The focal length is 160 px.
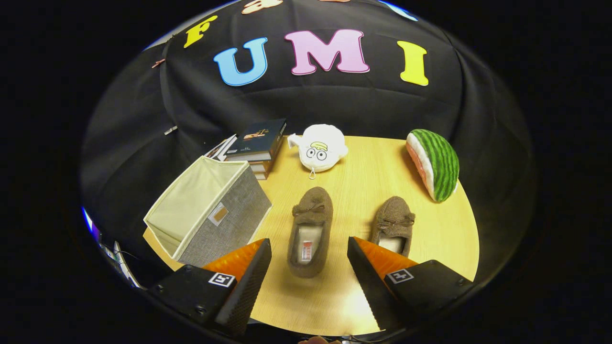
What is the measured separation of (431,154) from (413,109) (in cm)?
46.4

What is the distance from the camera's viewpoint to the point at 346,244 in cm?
30.8

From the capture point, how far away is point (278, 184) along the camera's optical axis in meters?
0.503

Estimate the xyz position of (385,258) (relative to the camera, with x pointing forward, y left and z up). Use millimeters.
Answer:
(92, -56, -68)

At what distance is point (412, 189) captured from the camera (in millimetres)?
392

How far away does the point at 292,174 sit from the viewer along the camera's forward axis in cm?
53.4

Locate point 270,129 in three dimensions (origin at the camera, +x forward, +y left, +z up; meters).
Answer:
(0.571, 0.155, 0.219)

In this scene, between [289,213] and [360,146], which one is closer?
[289,213]

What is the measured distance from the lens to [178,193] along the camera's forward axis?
11.95 inches

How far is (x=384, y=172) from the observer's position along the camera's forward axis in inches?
18.57

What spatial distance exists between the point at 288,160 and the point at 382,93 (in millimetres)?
581

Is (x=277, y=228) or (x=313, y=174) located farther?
(x=313, y=174)

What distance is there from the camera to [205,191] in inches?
15.45

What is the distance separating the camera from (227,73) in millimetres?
577

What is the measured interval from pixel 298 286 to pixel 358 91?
33.32 inches

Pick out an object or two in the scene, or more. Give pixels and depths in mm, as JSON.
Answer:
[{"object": "wooden table", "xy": [363, 177], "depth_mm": 472}, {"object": "grey fabric storage box", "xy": [210, 212], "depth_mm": 218}, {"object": "white plush toy", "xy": [319, 147], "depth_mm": 470}, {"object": "watermelon-slice plush", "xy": [434, 163], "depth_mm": 333}]

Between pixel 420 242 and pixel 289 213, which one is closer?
pixel 420 242

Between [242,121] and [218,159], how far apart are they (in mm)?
445
